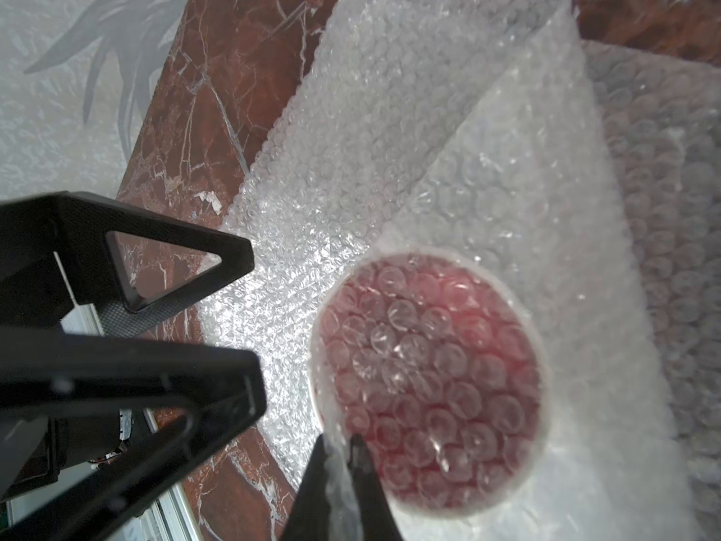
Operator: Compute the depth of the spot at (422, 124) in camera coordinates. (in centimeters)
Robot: About 19.5 centimeters.
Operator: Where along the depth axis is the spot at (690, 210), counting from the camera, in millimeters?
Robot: 141 millimeters from the camera.
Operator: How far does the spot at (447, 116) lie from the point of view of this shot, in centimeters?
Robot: Somewhere near 18.7 centimeters.
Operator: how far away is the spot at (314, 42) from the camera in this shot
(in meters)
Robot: About 0.256 meters from the camera.
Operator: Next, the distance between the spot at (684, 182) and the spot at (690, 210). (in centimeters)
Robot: That's roughly 1.2 centimeters.
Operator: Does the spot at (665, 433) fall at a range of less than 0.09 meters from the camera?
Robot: nope
